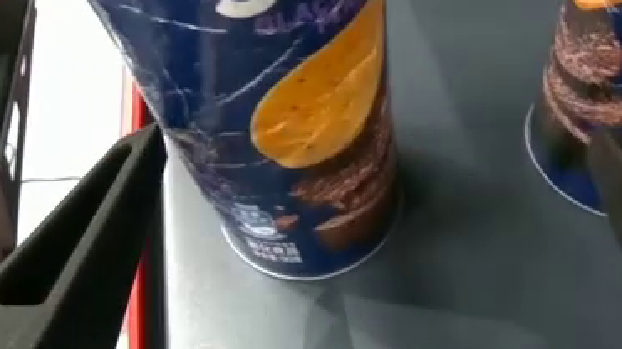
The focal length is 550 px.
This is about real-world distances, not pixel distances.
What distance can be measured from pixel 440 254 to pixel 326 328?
0.048m

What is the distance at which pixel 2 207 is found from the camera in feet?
1.438

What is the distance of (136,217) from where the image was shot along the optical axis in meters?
0.109

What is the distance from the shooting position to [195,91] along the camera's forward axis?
0.106 metres

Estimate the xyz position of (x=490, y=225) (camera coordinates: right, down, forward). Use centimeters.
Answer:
(6.6, 1.9, 19.9)

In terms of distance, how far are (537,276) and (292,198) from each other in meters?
0.099

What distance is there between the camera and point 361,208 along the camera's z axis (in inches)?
6.36

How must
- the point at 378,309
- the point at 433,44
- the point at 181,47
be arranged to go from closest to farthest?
the point at 181,47
the point at 378,309
the point at 433,44

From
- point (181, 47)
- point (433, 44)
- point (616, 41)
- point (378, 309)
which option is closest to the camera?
point (181, 47)

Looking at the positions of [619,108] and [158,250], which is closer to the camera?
[619,108]

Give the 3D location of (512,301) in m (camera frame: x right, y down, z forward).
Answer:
(0.068, 0.043, 0.184)

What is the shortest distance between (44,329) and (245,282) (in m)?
0.126

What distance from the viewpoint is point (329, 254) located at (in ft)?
0.578

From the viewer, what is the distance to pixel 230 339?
18.9 centimetres

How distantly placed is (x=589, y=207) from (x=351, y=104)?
0.392ft

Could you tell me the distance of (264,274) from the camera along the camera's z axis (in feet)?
0.658

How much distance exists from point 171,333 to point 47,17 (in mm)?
512

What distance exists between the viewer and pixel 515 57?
0.239 meters

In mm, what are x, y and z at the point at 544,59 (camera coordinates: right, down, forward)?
(103, -51, 236)

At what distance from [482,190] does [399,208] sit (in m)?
0.033

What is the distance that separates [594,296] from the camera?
0.596ft

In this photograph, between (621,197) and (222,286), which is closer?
(621,197)

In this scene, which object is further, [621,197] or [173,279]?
[173,279]
